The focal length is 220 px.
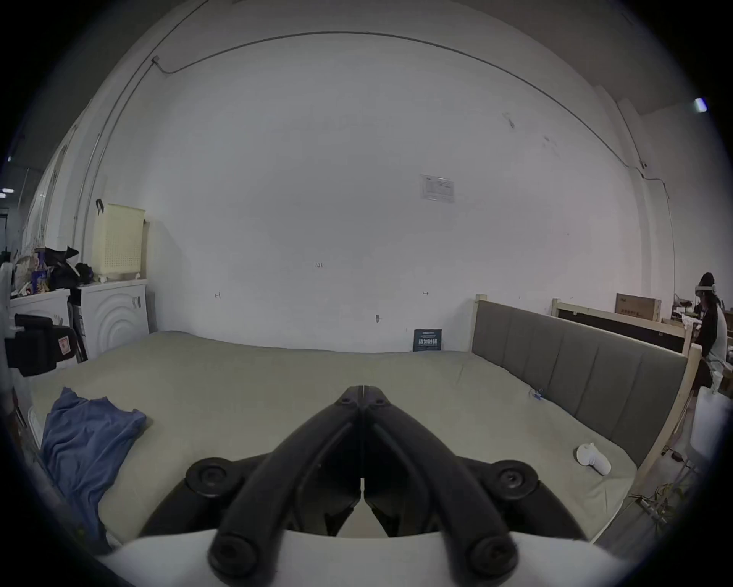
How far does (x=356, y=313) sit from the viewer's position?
1204mm

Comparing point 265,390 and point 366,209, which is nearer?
point 265,390

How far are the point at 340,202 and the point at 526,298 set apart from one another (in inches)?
56.08

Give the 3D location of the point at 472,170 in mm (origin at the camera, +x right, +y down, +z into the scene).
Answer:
(707, -818, 1181)

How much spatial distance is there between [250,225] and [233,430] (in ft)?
3.494

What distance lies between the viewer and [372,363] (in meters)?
1.014

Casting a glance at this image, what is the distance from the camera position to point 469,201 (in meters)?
1.199

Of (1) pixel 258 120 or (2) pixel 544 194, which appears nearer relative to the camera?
(1) pixel 258 120

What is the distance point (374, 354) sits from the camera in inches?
45.29

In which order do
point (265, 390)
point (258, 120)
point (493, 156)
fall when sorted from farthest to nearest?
point (493, 156), point (258, 120), point (265, 390)

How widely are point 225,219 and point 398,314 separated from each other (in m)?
1.187

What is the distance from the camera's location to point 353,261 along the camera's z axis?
46.35 inches

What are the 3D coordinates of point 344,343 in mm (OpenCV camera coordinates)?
(-122, 281, 1212)

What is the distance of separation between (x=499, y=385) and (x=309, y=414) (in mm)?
707

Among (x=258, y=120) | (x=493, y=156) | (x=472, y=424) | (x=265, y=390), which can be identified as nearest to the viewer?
(x=472, y=424)

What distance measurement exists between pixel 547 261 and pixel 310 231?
172.8 cm

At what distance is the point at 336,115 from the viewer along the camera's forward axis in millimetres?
1071

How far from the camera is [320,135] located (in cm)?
108.2

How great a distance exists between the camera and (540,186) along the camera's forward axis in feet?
4.048

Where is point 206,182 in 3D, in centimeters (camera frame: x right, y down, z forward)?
(-104.6, -72.8, 104.3)

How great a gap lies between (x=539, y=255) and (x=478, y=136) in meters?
0.986

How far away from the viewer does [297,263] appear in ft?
3.781

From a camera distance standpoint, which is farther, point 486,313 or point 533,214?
point 533,214
